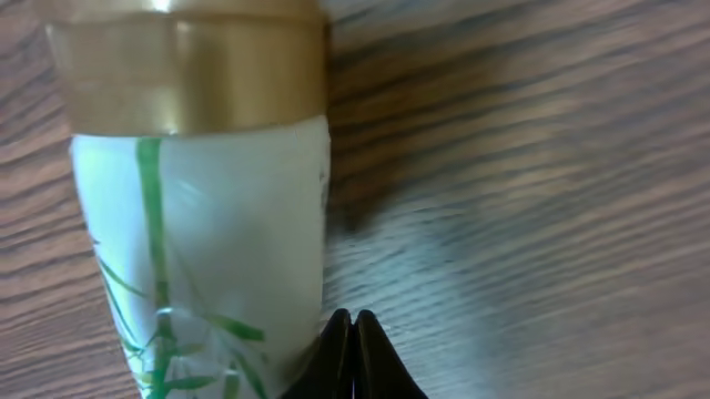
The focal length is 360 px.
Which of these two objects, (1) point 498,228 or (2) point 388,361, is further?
(1) point 498,228

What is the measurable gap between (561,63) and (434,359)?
10.6cm

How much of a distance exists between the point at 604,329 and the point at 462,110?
9.5 centimetres

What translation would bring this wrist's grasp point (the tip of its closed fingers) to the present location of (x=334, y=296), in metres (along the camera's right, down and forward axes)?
(-0.006, -0.001, 0.030)

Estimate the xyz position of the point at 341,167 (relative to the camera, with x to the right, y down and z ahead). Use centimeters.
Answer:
(-0.3, -0.9, 10.6)

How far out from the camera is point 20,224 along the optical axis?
12.0cm

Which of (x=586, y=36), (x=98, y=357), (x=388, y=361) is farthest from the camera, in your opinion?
(x=98, y=357)

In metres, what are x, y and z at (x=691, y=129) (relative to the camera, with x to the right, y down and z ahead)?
(0.092, -0.019, 0.097)

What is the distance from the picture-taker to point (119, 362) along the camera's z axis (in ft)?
0.470

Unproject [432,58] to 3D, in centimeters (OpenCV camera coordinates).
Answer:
(2.1, -3.6, 9.3)

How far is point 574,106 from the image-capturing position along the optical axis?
0.096m

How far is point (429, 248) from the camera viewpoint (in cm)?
11.5

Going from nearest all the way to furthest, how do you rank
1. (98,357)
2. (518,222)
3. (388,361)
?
(388,361) < (518,222) < (98,357)

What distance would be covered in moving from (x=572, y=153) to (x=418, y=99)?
0.153ft

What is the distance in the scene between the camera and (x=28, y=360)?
145 mm

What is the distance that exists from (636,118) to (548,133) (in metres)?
0.023

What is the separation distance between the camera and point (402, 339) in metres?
0.131

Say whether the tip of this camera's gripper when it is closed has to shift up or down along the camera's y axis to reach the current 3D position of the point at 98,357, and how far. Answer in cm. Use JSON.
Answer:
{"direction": "down", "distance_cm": 2.9}

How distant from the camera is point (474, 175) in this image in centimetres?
10.5

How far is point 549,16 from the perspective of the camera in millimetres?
88

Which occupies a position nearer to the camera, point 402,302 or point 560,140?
point 560,140

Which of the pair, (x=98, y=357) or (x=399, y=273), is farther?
(x=98, y=357)

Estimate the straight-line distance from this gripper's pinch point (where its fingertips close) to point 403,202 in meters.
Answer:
0.040

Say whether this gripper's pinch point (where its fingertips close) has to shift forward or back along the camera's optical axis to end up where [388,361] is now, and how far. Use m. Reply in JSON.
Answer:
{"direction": "back", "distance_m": 0.030}

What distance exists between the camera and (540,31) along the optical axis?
0.090 metres
